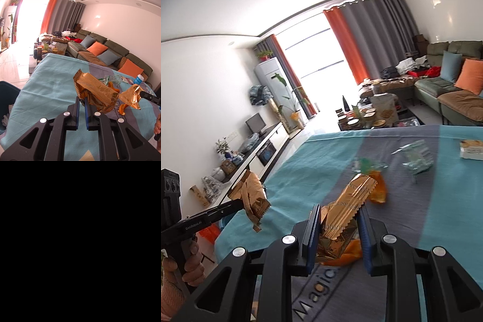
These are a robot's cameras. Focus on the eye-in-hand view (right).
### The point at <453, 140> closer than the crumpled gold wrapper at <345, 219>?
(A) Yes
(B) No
B

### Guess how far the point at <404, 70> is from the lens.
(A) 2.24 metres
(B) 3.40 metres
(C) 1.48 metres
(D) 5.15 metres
A

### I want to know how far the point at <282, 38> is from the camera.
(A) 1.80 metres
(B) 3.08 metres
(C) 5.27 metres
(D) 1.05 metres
B

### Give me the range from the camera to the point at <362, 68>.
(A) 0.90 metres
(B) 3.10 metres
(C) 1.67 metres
B

